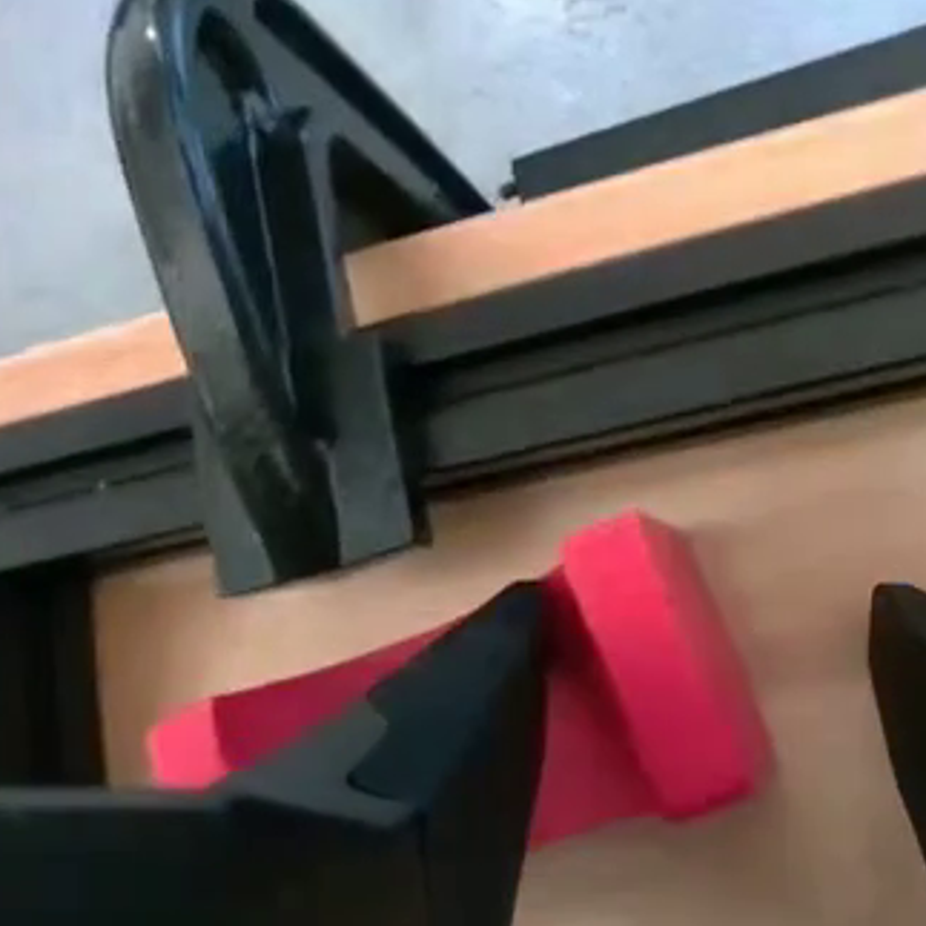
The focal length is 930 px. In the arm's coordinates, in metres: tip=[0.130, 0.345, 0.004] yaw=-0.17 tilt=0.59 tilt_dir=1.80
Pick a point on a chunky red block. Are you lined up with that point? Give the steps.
Chunky red block: pixel (652, 666)
Spot straight below the gripper: (688, 633)
Offset right in the picture ≈ 0.001 m
Offset up in the picture ≈ -0.003 m
Picture right, in the arm's axes = (cos(yaw), sin(yaw)) = (cos(-0.17), sin(-0.17)) = (0.986, -0.169)
Picture up, in the arm's axes = (-sin(yaw), cos(yaw)) = (0.169, 0.986)
Move = offset right × picture right + offset up × picture up = 0.001 × (0.986, -0.169) + (-0.003) × (0.169, 0.986) = (0.000, -0.003) m
Goal = tip + move = (0.130, 0.345) + (0.000, -0.003) = (0.130, 0.342) m
Distance to move = √(0.000² + (-0.003)²) = 0.003 m
Lined up (within 0.02 m)? 0.003 < 0.02, so yes
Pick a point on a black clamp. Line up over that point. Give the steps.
Black clamp: pixel (253, 322)
Spot straight below the gripper: (688, 633)
Offset right in the picture ≈ -0.040 m
Offset up in the picture ≈ 0.032 m
Picture right, in the arm's axes = (cos(yaw), sin(yaw)) = (cos(-0.17), sin(-0.17)) = (0.986, -0.169)
Picture up, in the arm's axes = (-sin(yaw), cos(yaw)) = (0.169, 0.986)
Move = offset right × picture right + offset up × picture up = -0.040 × (0.986, -0.169) + 0.032 × (0.169, 0.986) = (-0.034, 0.038) m
Goal = tip + move = (0.130, 0.345) + (-0.034, 0.038) = (0.096, 0.383) m
Distance to move = √((-0.034)² + 0.038²) = 0.051 m
Already lined up (within 0.02 m)? 0.051 ≥ 0.02, so no
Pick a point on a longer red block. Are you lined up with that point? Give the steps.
Longer red block: pixel (265, 715)
Spot straight below the gripper: (688, 633)
Offset right in the picture ≈ -0.046 m
Offset up in the picture ≈ -0.009 m
Picture right, in the arm's axes = (cos(yaw), sin(yaw)) = (cos(-0.17), sin(-0.17)) = (0.986, -0.169)
Picture up, in the arm's axes = (-sin(yaw), cos(yaw)) = (0.169, 0.986)
Move = offset right × picture right + offset up × picture up = -0.046 × (0.986, -0.169) + (-0.009) × (0.169, 0.986) = (-0.047, -0.001) m
Goal = tip + move = (0.130, 0.345) + (-0.047, -0.001) = (0.083, 0.344) m
Distance to move = √((-0.047)² + (-0.001)²) = 0.047 m
Lined up (within 0.02 m)? 0.047 ≥ 0.02, so no
